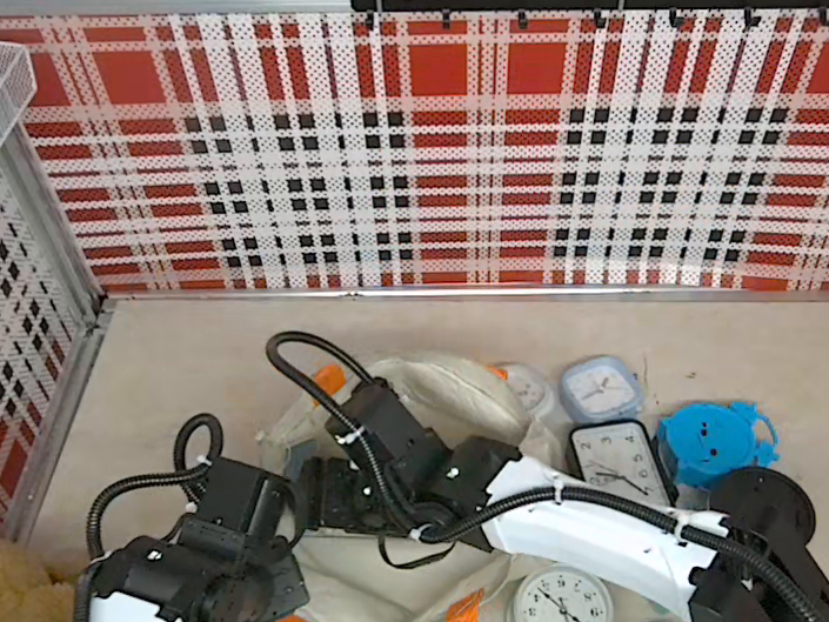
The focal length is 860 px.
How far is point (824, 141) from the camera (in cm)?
108.8
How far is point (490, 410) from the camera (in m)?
0.841
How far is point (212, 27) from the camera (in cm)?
96.1
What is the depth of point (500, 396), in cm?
83.3
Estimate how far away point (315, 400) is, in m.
0.685
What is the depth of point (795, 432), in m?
1.073
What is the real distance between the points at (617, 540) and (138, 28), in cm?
77.3
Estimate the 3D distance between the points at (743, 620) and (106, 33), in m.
0.889
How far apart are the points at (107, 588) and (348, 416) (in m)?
0.216
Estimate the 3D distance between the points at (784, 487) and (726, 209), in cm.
41.6
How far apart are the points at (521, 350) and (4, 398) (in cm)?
65.2
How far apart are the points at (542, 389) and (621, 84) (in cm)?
38.2
